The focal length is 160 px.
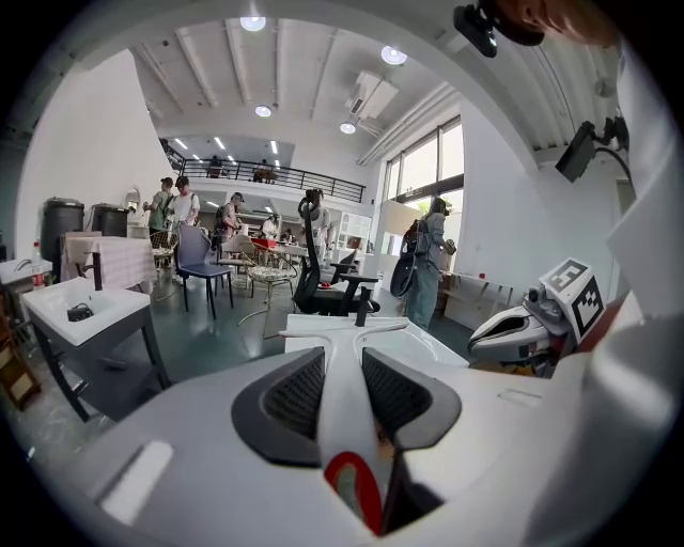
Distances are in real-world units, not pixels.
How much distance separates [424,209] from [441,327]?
3.089 meters

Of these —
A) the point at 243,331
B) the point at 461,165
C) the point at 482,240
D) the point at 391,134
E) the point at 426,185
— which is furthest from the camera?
the point at 391,134

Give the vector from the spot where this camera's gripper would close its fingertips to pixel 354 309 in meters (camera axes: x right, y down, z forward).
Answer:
(0.073, 0.192, 0.927)

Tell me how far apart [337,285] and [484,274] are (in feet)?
7.412

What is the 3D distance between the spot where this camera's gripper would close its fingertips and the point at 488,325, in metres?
0.224

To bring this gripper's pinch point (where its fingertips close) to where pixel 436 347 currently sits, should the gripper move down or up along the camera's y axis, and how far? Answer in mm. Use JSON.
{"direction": "down", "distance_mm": 254}

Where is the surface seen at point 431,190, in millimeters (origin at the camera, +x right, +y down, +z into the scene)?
(2200, -2006, 3431)

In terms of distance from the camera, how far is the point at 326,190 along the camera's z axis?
20.151 ft

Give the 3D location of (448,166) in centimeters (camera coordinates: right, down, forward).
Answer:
(250.1, -249.4, 298.0)

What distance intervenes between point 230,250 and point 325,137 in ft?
21.209

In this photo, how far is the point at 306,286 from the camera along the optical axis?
1.040 m

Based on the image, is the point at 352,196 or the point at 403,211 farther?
the point at 352,196

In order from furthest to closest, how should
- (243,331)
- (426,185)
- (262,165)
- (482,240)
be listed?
(262,165)
(426,185)
(482,240)
(243,331)

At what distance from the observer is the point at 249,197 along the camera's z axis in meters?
5.555

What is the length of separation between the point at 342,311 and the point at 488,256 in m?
2.488

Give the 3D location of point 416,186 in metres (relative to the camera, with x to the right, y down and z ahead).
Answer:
(2.124, -2.448, 4.052)

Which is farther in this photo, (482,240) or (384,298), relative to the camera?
(384,298)

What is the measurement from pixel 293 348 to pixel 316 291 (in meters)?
0.633

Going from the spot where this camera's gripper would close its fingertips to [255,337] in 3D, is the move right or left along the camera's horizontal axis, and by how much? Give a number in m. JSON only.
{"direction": "left", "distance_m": 0.702}

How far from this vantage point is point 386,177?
5574 mm

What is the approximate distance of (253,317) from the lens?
4.759 ft

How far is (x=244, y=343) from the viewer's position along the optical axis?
1.042 meters

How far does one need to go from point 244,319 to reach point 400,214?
3.200 meters

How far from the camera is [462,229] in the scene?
242.9 cm

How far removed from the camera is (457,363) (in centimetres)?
45.3

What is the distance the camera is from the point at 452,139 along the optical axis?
9.044 ft

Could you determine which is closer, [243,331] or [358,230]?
[243,331]
